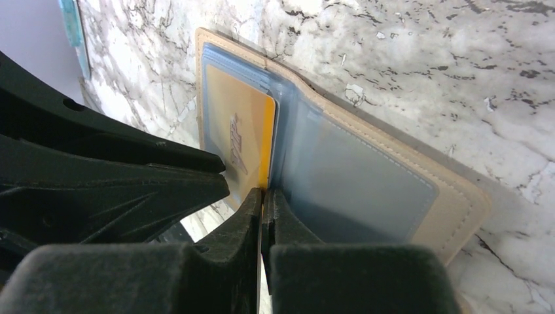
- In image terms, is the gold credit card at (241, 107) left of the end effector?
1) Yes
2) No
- 1
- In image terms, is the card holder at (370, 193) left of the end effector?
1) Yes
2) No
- 2
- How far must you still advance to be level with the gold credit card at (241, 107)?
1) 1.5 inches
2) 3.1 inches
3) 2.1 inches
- 1
